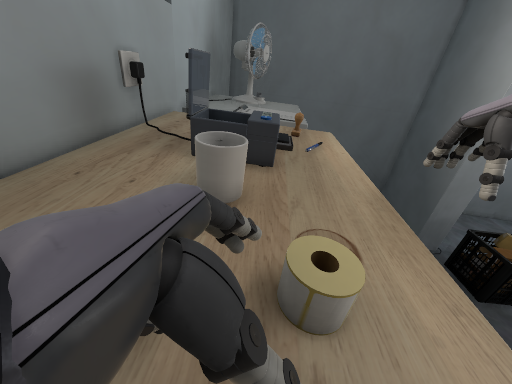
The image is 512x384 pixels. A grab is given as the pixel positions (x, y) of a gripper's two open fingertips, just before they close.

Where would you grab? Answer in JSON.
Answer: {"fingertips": [[273, 263], [366, 308]]}

